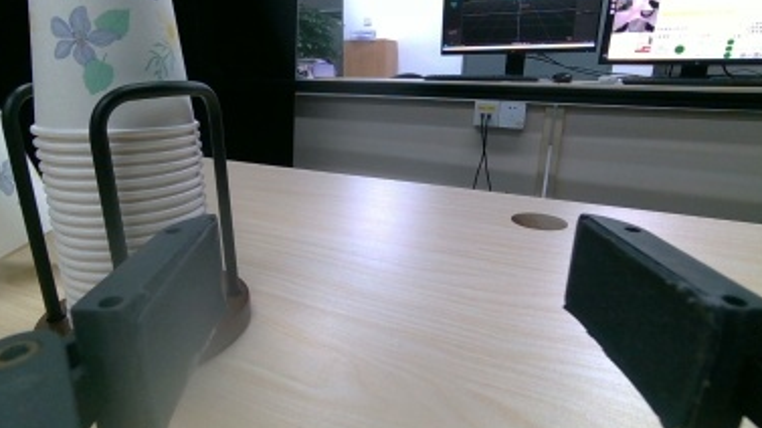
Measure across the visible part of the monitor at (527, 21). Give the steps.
Physical size ~ 56.1 cm
Endpoints: (443, 21), (599, 21)
Size in pixels = 599 - 443 = 156 px
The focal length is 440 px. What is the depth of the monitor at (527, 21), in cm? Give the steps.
Distance from the camera = focal length * physical size / size in pixels = 440 * 56.1 / 156 = 158.2 cm
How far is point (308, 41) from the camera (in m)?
2.330
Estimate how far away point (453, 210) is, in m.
0.433
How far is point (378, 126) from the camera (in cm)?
166.7
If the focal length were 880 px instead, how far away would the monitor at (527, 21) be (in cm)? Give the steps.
Distance from the camera = focal length * physical size / size in pixels = 880 * 56.1 / 156 = 316.5 cm
